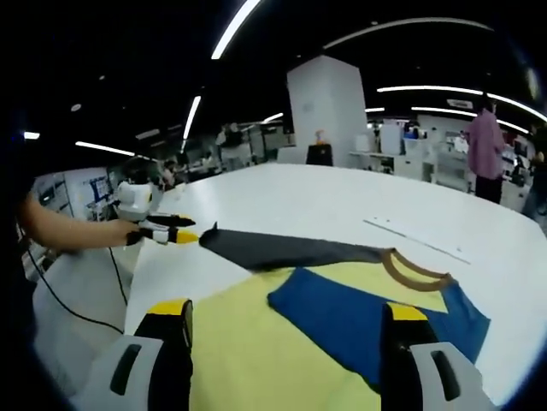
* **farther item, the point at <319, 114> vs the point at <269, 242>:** the point at <319, 114>
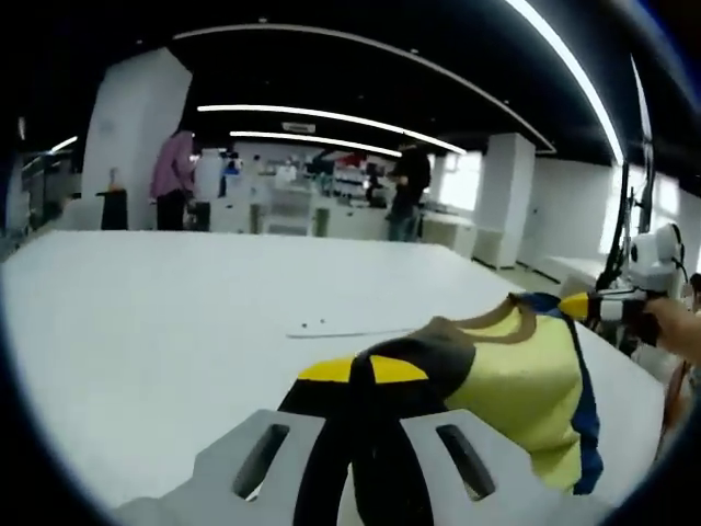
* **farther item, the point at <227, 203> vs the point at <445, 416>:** the point at <227, 203>
